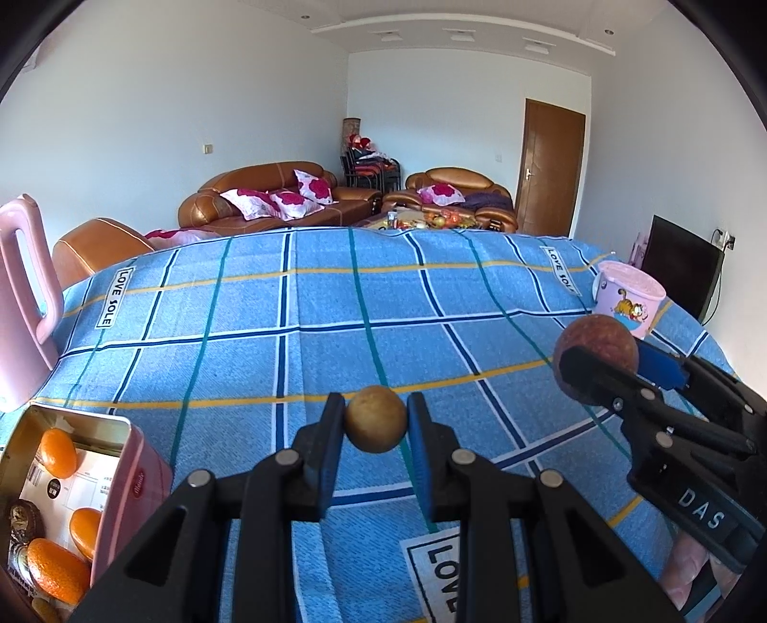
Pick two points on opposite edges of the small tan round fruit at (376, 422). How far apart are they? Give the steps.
Real size ≈ 2.7 cm
Edges: (376, 385), (376, 454)
Apparent size = 454 − 385 = 69 px
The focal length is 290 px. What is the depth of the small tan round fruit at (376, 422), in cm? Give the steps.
Depth = focal length × real size / apparent size = 290 × 2.7 / 69 = 11.3 cm
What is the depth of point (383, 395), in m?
0.111
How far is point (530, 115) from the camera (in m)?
2.762
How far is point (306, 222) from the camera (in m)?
2.194
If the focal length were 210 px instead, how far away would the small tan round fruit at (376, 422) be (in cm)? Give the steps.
Depth = focal length × real size / apparent size = 210 × 2.7 / 69 = 8.2 cm
